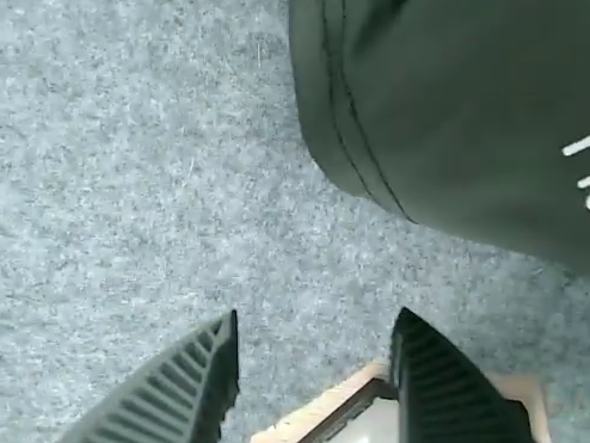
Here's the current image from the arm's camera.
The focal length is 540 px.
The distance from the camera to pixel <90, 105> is 17.7 cm.
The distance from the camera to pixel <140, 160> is 18.5 cm.
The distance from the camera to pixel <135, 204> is 19.1 cm.
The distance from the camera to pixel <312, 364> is 21.9 cm.
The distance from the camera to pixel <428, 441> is 8.5 cm.
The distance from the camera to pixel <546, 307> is 21.6 cm.
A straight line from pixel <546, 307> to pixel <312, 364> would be 9.6 cm long.
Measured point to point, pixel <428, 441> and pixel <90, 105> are 14.7 cm apart.
